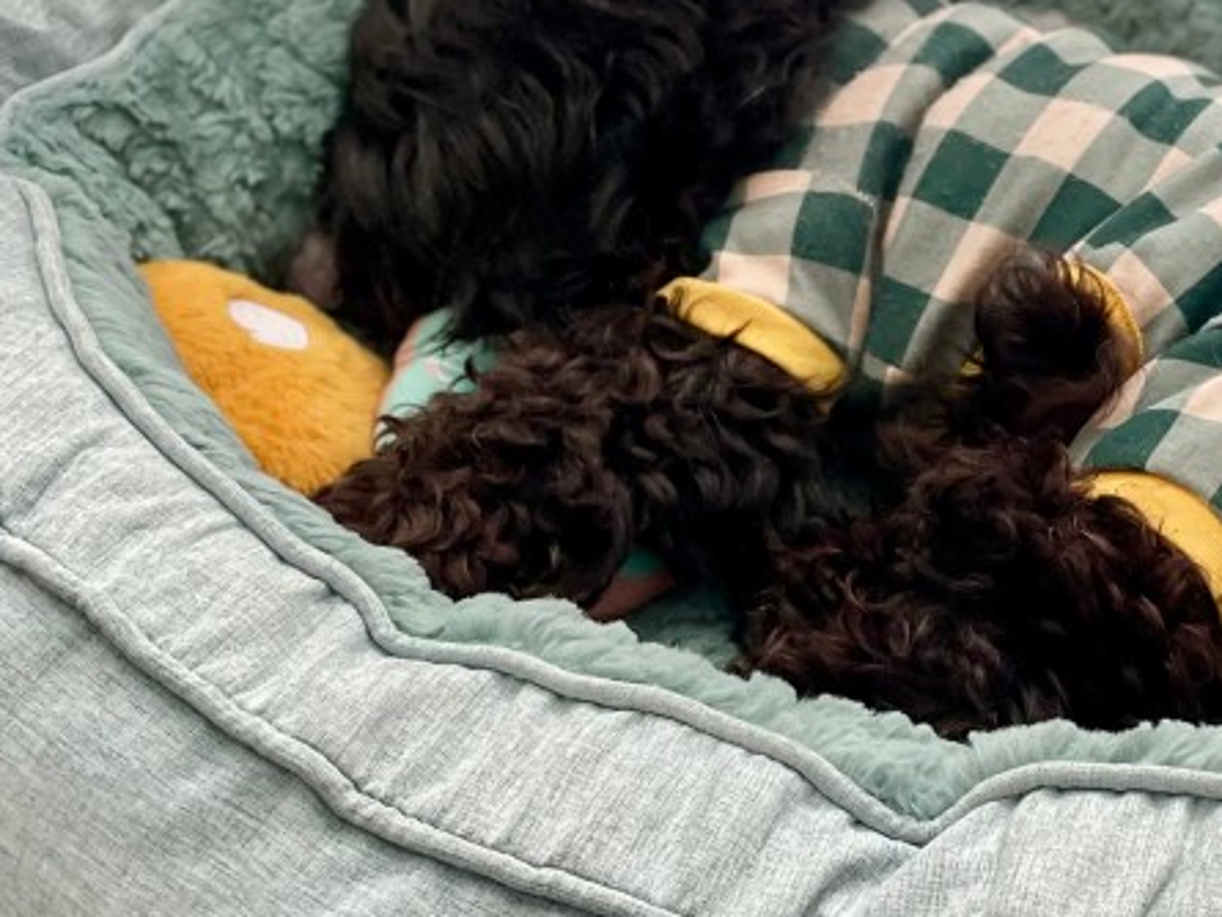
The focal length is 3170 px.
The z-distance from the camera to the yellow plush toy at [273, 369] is 1182 millimeters.
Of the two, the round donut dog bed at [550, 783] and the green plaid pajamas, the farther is the green plaid pajamas.
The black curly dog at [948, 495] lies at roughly 1076 millimeters from the camera.
